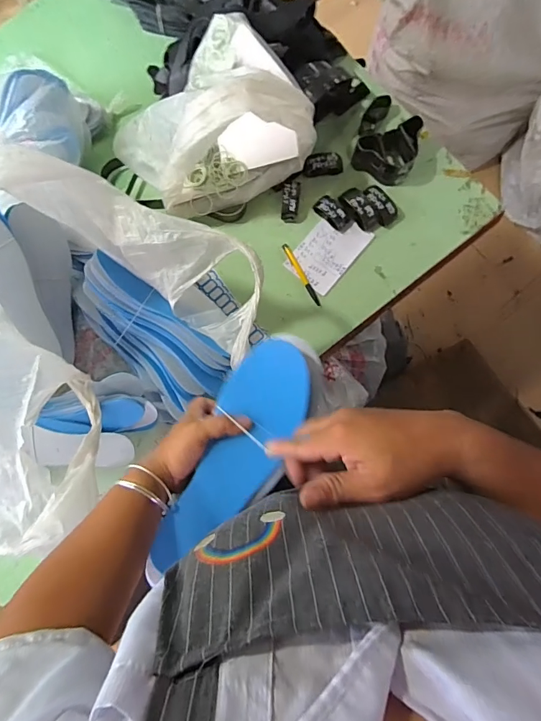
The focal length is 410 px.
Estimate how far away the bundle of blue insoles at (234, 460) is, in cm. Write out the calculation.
Edge pixels: (264, 339), (156, 583)
Real size ≈ 28.7 cm
Size in pixels = sqrt((264 - 156)^2 + (583 - 339)^2) = 267 px
Distance = focal length * real size / size in pixels = 410 * 28.7 / 267 = 44.1 cm
